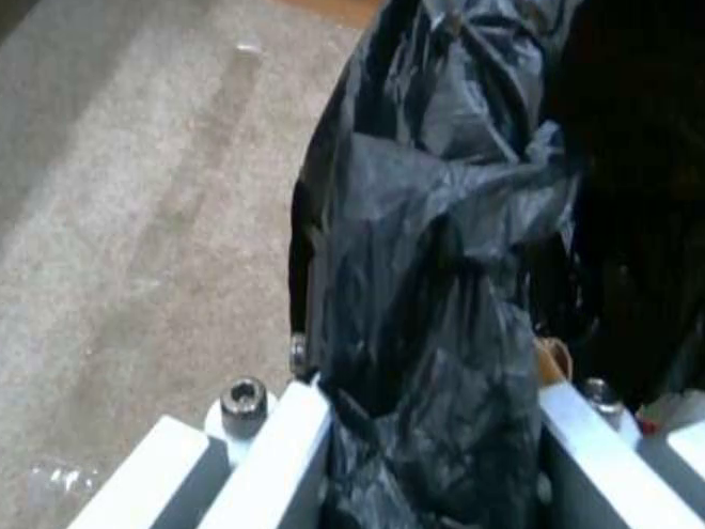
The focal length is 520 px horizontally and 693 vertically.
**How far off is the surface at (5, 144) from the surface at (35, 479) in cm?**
approximately 34.5 cm

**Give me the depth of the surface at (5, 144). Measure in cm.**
approximately 62.7 cm

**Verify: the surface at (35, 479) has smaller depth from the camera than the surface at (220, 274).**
yes

